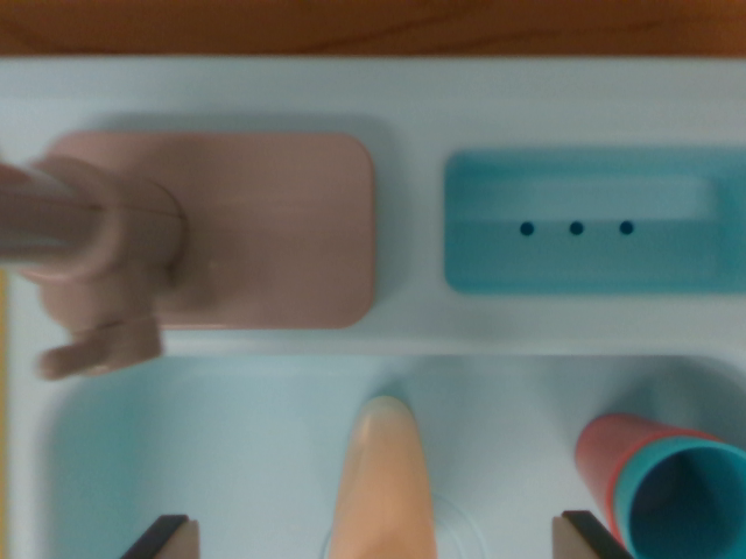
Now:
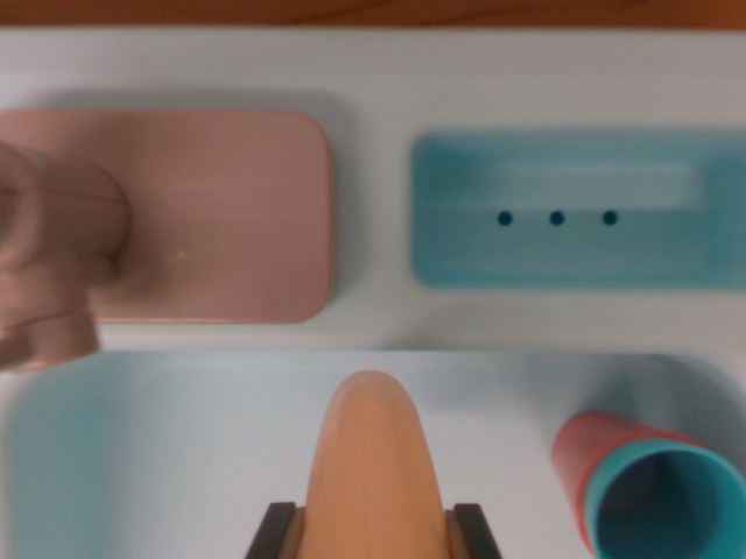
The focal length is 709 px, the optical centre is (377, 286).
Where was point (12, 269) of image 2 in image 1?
[88, 280]
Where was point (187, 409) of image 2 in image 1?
[225, 415]
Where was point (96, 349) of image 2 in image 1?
[159, 354]
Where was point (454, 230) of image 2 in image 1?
[479, 240]
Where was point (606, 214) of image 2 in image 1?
[623, 225]
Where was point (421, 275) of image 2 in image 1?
[452, 283]
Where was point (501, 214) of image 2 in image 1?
[524, 225]
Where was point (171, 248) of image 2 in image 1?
[224, 259]
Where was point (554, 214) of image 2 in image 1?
[573, 225]
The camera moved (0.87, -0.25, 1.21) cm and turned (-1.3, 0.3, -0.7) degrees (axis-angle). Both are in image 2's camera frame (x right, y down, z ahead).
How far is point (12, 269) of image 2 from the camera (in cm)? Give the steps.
Match in image 1: (88, 280)
Lens distortion: small
Corrected for the turn = (88, 280) rotated by (1.3, -0.3, 0.7) degrees = (84, 260)
Parallax in x = 84 - 12 = 72 px
Pixels from centre = 84 - 377 = -293 px
Depth = (focal length * move right - pixels from centre * move ahead) / parallax = (709 * 0.87 - (-293) * 1.21) / 72 = (616.83 - (-354.53)) / 72 = 971.36 / 72 = 13.5 cm
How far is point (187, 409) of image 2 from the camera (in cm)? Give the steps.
Match in image 1: (225, 415)
Lens distortion: small
Corrected for the turn = (225, 415) rotated by (1.3, -0.3, 0.7) degrees = (220, 397)
Parallax in x = 220 - 187 = 33 px
Pixels from centre = 220 - 377 = -157 px
Depth = (focal length * move right - pixels from centre * move ahead) / parallax = (709 * 0.87 - (-157) * 1.21) / 33 = (616.83 - (-189.97)) / 33 = 806.8 / 33 = 24.4 cm
